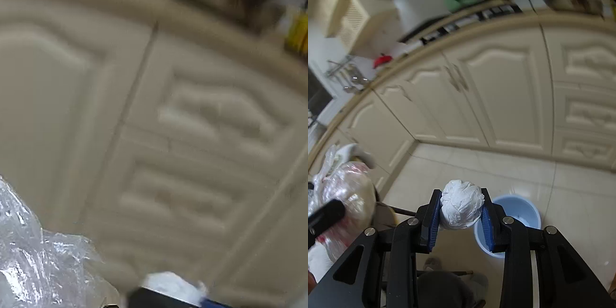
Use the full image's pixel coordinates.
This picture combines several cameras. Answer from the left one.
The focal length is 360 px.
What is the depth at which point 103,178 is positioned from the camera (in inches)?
29.04

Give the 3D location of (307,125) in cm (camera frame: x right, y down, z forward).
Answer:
(31.6, -6.5, 69.2)

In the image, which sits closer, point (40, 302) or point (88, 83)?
point (40, 302)

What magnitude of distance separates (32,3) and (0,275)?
0.529m

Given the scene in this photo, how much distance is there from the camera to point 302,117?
0.681 meters

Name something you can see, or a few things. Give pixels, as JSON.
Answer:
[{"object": "white ball", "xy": [170, 283]}]

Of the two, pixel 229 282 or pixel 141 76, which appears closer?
pixel 141 76

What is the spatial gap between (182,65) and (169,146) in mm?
165

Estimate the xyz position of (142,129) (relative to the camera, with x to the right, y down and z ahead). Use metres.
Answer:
(-0.021, -0.045, 0.676)

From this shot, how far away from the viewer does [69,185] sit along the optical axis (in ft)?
2.436

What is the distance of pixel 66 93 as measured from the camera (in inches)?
24.47

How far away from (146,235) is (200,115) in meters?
0.329

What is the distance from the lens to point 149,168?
0.731 metres

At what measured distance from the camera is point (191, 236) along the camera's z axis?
2.804ft

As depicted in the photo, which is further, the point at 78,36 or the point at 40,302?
the point at 78,36

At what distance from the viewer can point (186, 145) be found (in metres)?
0.704

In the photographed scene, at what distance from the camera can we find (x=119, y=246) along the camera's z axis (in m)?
0.861

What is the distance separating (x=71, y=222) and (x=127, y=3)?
50.1cm
